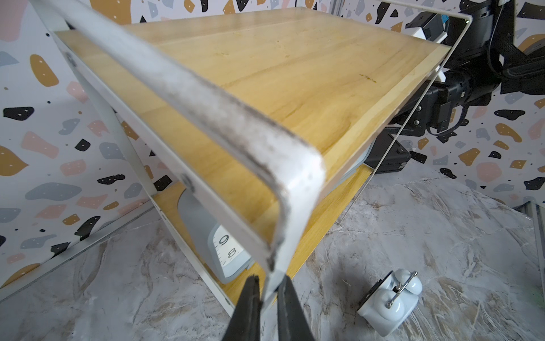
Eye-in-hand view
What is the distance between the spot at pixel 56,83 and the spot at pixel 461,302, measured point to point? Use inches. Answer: Somewhere around 28.9 inches.
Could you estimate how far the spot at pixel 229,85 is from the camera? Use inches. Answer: Close to 4.2 inches.
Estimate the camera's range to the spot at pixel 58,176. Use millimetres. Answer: 305 millimetres, roughly.
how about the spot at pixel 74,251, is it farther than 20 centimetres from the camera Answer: yep
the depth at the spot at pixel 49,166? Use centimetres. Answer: About 29.1 centimetres.
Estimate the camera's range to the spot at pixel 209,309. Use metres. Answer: It's about 0.312 metres away.
